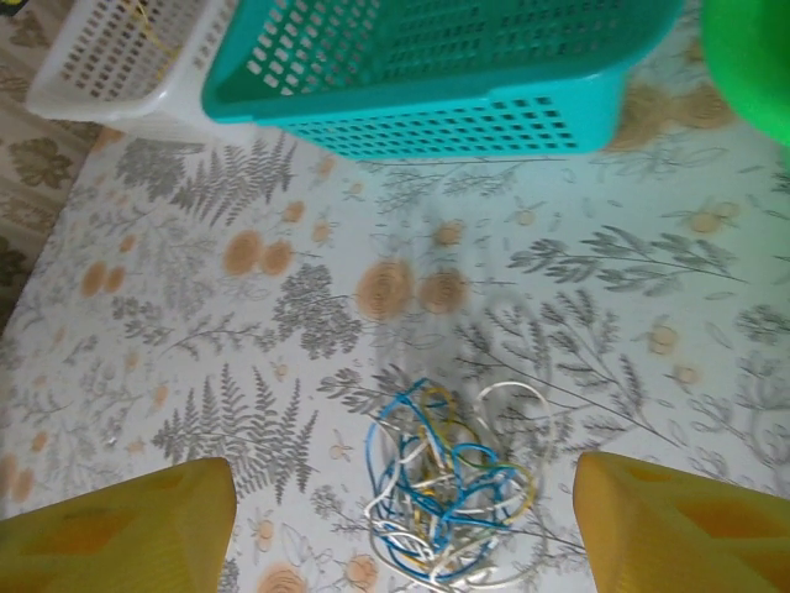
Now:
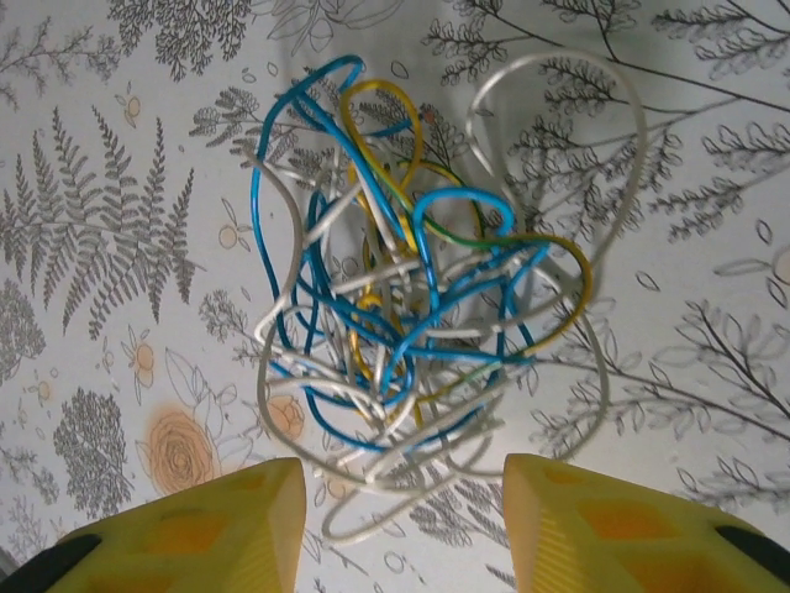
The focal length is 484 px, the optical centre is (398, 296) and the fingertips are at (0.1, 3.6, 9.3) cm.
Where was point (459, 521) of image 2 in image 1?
out of view
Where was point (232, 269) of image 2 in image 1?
[337, 472]
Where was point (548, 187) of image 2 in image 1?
[515, 437]
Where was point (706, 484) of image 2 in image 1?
out of view
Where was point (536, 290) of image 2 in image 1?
[511, 491]
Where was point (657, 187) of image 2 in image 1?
[564, 441]
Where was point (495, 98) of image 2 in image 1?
[488, 392]
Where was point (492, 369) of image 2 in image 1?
[489, 531]
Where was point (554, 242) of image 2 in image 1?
[519, 467]
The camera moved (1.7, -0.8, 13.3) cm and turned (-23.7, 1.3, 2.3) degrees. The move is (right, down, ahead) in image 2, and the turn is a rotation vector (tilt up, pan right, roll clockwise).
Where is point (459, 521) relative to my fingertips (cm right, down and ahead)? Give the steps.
In image 1: out of view, so can't triangulate
Estimated depth: about 13.3 cm
Right of the camera = (x - centre x) * depth / focal length = (459 - 398) * 13.3 / 484 = 1.7 cm
Down from the camera = (y - centre y) * depth / focal length = (521 - 296) * 13.3 / 484 = 6.2 cm
From the fingertips = (right, down, depth) - fingertips = (1.7, 6.2, 13.3) - (0.1, 3.6, 9.3) = (1.6, 2.6, 4.0) cm
Would the fingertips close on that exact spot? no
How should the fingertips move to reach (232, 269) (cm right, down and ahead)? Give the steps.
In image 1: (337, 472)
Lens distortion: small
With the camera's turn undone = (337, 472) rotated by (23.7, -1.3, -2.3) degrees = (332, 267)
Shift in x = 332 - 232 = 100 px
Pixels from centre = 332 - 398 = -66 px
Depth = (focal length * move right - pixels from centre * move ahead) / shift = (484 * 1.7 - (-66) * 13.3) / 100 = (822.8 - (-877.8)) / 100 = 1700.6 / 100 = 17.0 cm
Right of the camera = (x - centre x) * depth / focal length = (232 - 398) * 17.0 / 484 = -5.8 cm
Down from the camera = (y - centre y) * depth / focal length = (269 - 296) * 17.0 / 484 = -0.9 cm
From the fingertips = (right, down, depth) - fingertips = (-5.8, -0.9, 17.0) - (0.1, 3.6, 9.3) = (-5.9, -4.5, 7.7) cm
Would the fingertips close on that exact spot? no
